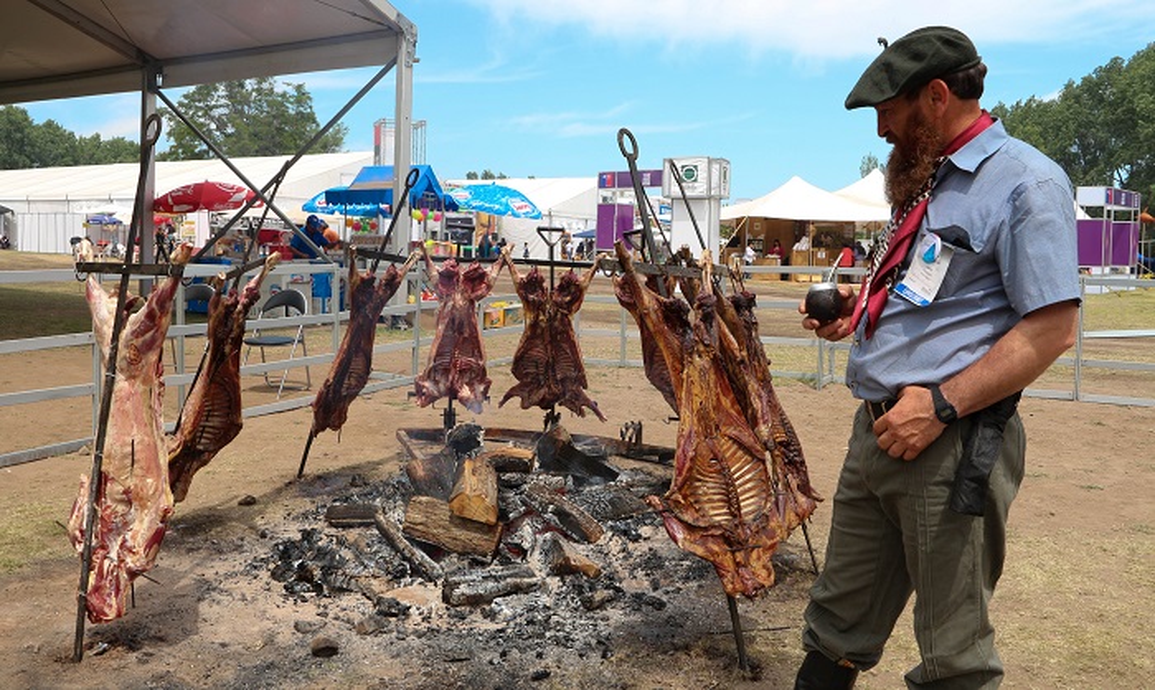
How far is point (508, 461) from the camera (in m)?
6.172
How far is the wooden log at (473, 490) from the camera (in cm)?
498.4
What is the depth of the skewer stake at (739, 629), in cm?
387.5
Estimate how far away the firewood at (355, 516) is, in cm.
545.3
